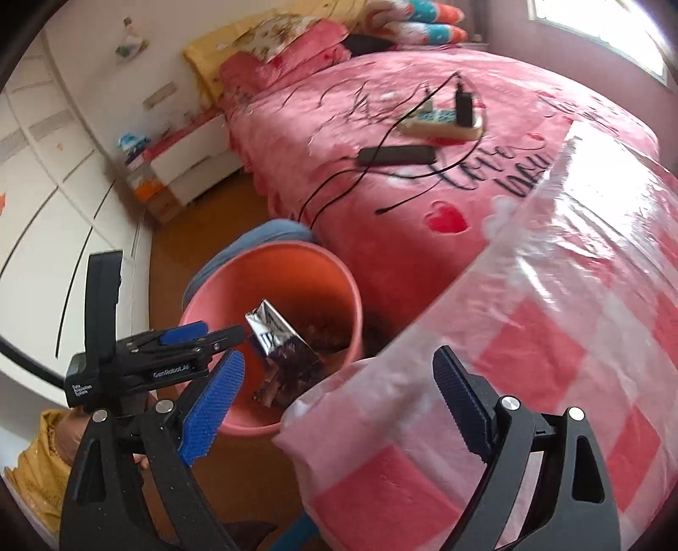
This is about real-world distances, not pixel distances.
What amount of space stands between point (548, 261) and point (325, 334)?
32.3cm

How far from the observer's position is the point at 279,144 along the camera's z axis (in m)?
0.604

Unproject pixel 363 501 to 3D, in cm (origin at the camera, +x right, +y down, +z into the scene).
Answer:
(1.1, 10.4, 9.0)

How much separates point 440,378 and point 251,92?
1.489 metres

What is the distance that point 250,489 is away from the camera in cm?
58.2

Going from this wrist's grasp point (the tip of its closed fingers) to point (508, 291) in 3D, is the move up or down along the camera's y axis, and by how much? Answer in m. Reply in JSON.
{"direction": "up", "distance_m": 0.030}

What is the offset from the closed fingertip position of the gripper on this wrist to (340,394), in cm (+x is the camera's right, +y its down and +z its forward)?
(-0.2, 2.5, 0.4)

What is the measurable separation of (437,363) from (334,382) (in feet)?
0.266

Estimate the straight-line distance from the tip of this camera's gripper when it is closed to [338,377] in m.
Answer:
0.046

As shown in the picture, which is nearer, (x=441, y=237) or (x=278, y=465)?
(x=441, y=237)

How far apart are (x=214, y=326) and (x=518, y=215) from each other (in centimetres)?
35.7

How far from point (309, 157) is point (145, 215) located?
1.672m

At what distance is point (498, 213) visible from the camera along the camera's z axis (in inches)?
10.81

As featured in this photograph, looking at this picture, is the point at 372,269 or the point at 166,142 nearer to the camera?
the point at 372,269

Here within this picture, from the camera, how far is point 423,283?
27.2 cm

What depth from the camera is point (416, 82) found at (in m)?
0.679

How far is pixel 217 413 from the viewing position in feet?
0.265

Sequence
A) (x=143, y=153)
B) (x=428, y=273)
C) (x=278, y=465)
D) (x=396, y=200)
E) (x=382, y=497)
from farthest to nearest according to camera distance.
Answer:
(x=143, y=153), (x=278, y=465), (x=396, y=200), (x=428, y=273), (x=382, y=497)

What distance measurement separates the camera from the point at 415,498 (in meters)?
0.086

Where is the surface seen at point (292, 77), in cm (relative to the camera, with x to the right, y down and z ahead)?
(-25.5, -105.4, 103.9)

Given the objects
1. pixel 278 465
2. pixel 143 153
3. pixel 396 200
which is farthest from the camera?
pixel 143 153

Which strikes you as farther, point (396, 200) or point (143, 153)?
point (143, 153)

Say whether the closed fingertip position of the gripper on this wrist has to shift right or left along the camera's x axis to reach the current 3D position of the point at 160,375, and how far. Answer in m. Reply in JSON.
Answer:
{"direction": "left", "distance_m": 0.122}

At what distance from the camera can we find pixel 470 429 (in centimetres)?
6.9

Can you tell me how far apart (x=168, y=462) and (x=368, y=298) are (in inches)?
12.73

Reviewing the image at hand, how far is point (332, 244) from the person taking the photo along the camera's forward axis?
1.339 ft

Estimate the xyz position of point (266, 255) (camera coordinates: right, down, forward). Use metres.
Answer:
(-0.090, -0.030, 0.305)
